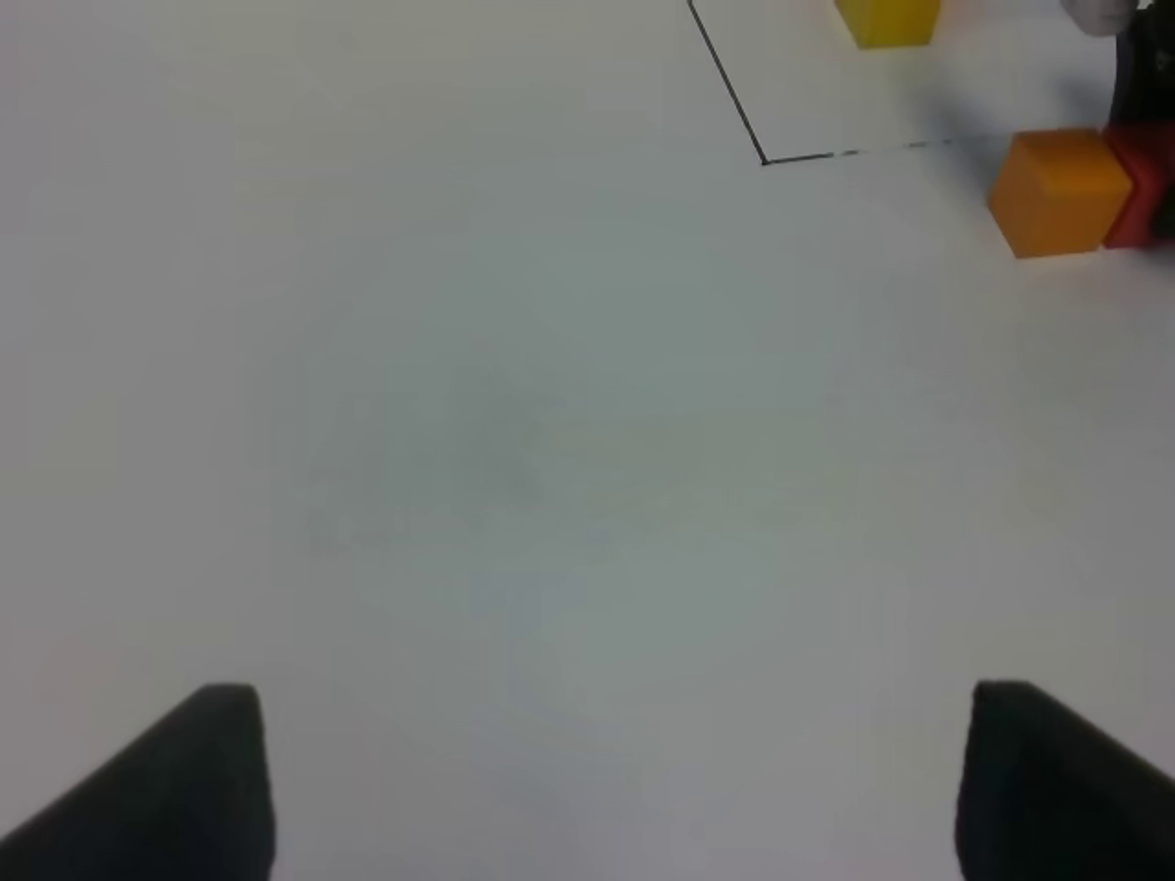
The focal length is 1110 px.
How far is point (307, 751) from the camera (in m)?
0.361
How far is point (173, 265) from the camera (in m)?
0.489
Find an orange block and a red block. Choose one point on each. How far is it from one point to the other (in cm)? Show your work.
Orange block: at (1062, 188), depth ≈ 46.3 cm
Red block: at (1144, 147), depth ≈ 47.6 cm
Offset across the image ≈ 4.5 cm
Depth offset = 47.6 - 46.3 = 1.3 cm
Distance = √(offset across the image² + depth offset²) = √(4.5² + 1.3²) = 4.7 cm
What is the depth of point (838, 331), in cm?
46.7
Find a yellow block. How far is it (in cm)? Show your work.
Pixel: (915, 28)
Opposite edges: (847, 24), (935, 24)
Apparent size = 935 - 847 = 88 px
Actual size ≈ 4.4 cm
Depth = focal length · actual size / apparent size = 1110 · 4.4 / 88 = 55.5 cm
